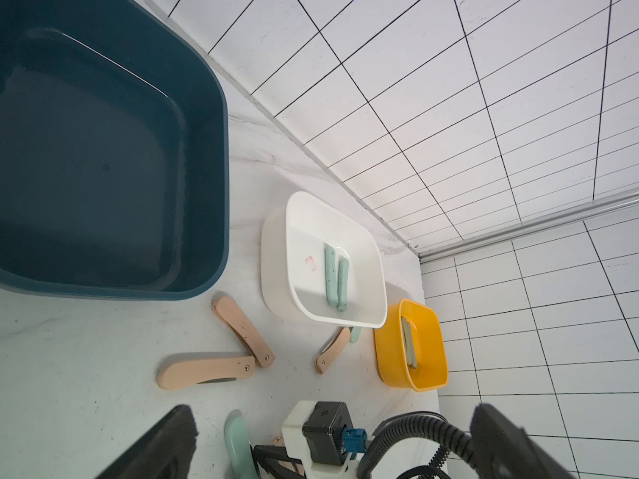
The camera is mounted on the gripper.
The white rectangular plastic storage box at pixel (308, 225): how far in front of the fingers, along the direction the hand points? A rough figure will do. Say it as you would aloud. Fifteen inches.
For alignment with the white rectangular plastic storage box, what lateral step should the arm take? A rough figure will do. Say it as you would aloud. One inch left.
